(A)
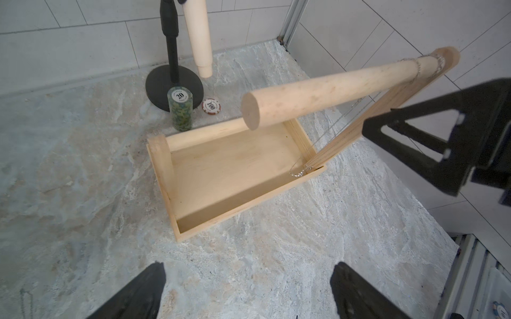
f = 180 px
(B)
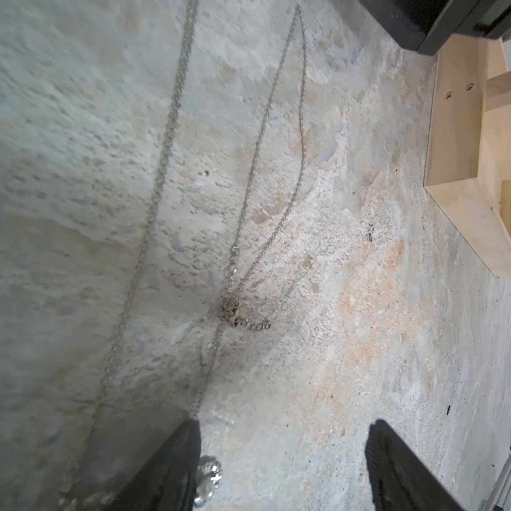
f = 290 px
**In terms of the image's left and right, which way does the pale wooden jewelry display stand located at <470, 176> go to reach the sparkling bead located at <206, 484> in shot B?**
Left

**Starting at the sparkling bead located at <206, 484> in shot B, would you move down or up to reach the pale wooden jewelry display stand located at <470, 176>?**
Up

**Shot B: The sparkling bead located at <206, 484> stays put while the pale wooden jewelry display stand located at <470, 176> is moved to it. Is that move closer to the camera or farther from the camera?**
Closer

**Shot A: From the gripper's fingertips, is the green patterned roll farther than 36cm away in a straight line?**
No

